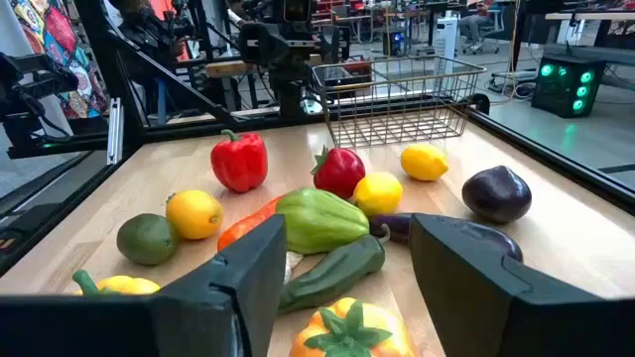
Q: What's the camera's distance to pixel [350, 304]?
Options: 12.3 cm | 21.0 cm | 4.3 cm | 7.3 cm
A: 21.0 cm
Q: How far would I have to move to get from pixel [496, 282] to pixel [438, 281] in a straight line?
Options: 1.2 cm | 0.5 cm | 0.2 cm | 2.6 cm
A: 2.6 cm
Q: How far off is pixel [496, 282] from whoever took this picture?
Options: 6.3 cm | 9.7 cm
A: 6.3 cm
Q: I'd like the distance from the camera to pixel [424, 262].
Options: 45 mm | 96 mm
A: 96 mm
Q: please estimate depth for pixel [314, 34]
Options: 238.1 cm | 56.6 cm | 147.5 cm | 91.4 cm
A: 56.6 cm
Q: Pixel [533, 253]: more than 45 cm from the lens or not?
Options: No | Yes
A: No
